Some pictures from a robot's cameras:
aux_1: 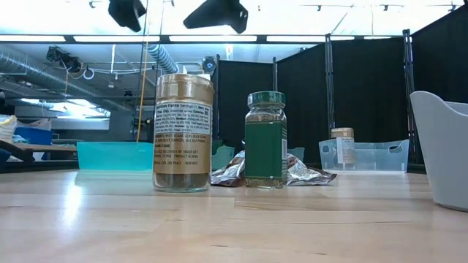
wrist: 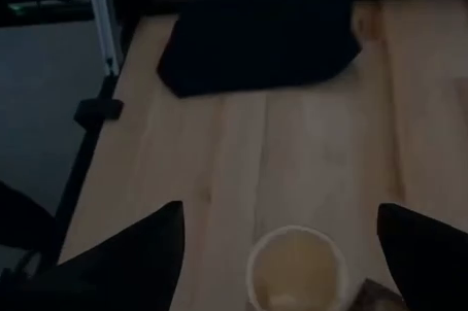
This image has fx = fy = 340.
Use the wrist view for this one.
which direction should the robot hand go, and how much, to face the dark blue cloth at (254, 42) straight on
Roughly 1.4 cm to the left and 4.4 cm up.
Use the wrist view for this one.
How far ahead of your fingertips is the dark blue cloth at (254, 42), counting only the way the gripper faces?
Roughly 32.3 cm ahead of the tips.
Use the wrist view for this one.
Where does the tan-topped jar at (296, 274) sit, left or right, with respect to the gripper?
My answer: right.
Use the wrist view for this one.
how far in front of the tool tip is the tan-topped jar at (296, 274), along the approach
About 5.7 cm along the axis.
